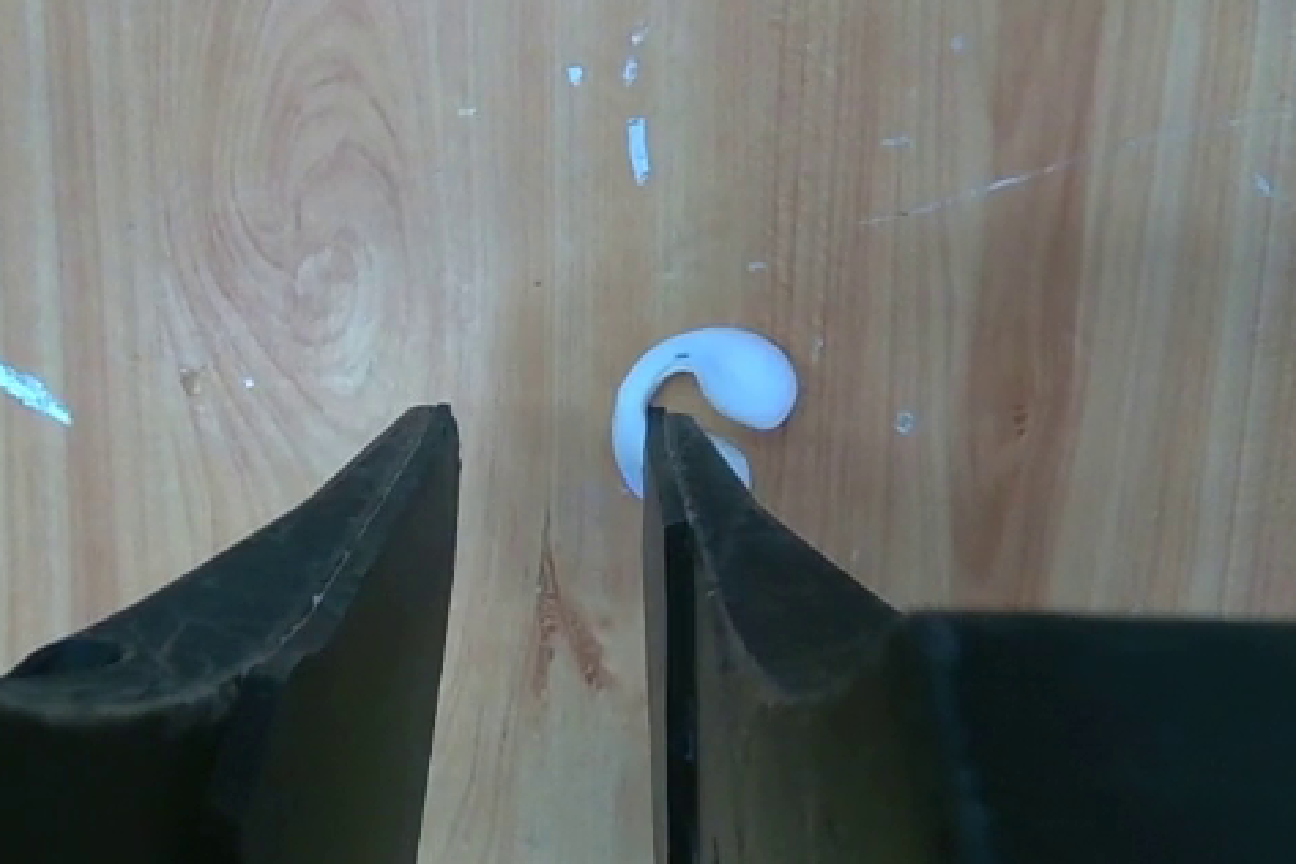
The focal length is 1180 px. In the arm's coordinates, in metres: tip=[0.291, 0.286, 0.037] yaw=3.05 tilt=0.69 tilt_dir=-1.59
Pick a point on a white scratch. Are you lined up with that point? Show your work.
White scratch: pixel (1, 375)
Going straight down, the gripper lands at: (552, 391)
Gap right in the picture ≈ -0.086 m
Gap up in the picture ≈ 0.001 m
Picture right, in the arm's axes = (cos(yaw), sin(yaw)) = (cos(3.05), sin(3.05)) = (-0.996, 0.091)
Picture up, in the arm's axes = (-sin(yaw), cos(yaw)) = (-0.091, -0.996)
Move = gap right * picture right + gap up * picture up = -0.086 * (-0.996, 0.091) + 0.001 * (-0.091, -0.996) = (0.086, -0.009) m
New position = tip + move = (0.291, 0.286) + (0.086, -0.009) = (0.377, 0.277) m
Length of the move = sqrt(0.086^2 + (-0.009)^2) = 0.086 m
Lined up (within 0.02 m)? 0.086 >= 0.02, so no
